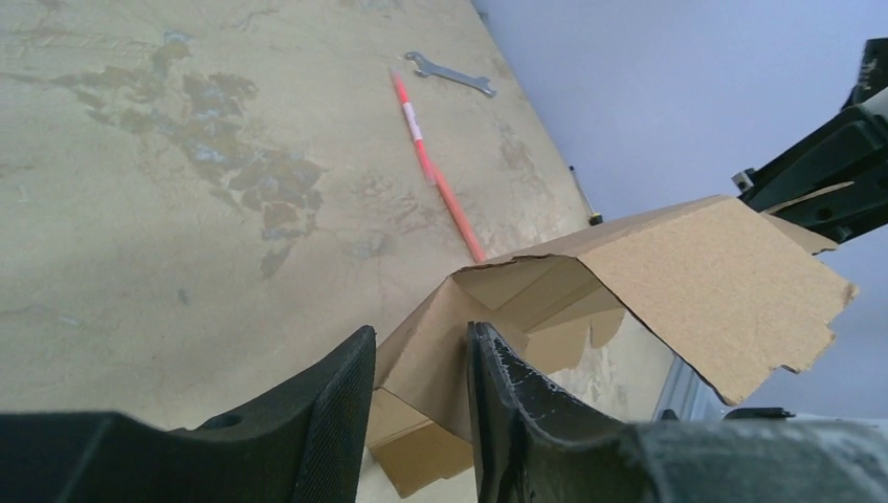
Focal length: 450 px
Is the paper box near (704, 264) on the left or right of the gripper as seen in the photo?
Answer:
right
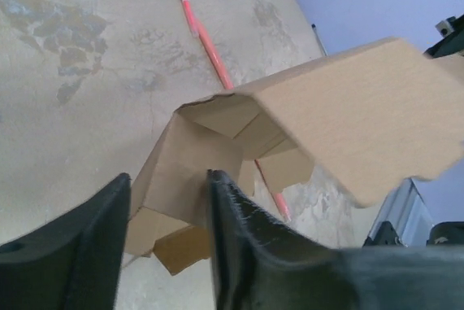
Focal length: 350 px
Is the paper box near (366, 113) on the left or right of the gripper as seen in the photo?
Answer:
right
